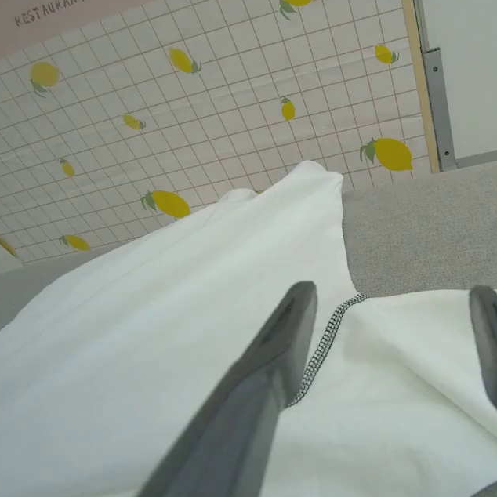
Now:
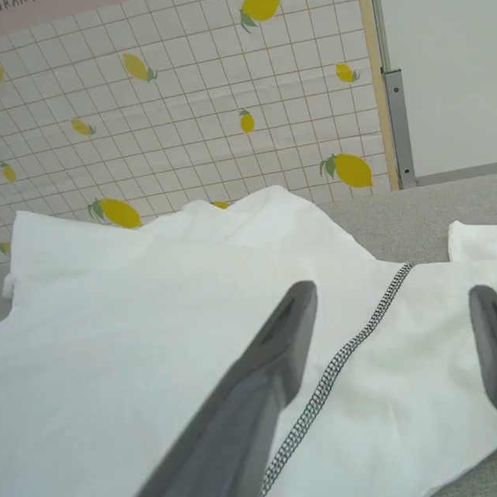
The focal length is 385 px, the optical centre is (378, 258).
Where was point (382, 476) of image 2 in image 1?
[458, 453]
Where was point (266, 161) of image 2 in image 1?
[307, 148]
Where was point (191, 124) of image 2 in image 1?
[234, 114]
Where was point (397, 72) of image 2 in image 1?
[436, 51]
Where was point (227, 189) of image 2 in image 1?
[270, 177]
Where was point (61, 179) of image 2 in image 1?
[115, 172]
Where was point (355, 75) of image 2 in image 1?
[394, 56]
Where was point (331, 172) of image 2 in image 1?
[372, 157]
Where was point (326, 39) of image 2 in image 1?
[364, 21]
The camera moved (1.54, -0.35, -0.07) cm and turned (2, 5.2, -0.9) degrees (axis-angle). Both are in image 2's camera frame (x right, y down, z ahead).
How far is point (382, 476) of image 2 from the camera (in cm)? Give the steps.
Same point in image 1: (458, 453)
Lens distortion: small
With the camera's turn undone = (458, 453) rotated by (-2, -5.2, 0.9) degrees = (420, 468)
Disparity in x = 420 - 382 = 38 px
Pixels from centre = 420 - 378 = 42 px
Depth = (focal length * move right - pixels from centre * move ahead) / disparity = (385 * 1.54 - 42 * (-0.07)) / 38 = (592.9 - (-2.94)) / 38 = 595.84 / 38 = 15.7 cm
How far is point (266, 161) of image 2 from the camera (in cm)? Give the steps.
Same point in image 1: (307, 148)
Lens distortion: small
With the camera's turn undone = (307, 148) rotated by (-2, -5.2, 0.9) degrees = (273, 159)
Disparity in x = 273 - 266 = 7 px, too small to triangulate
Estimated depth ~ 89.6 cm
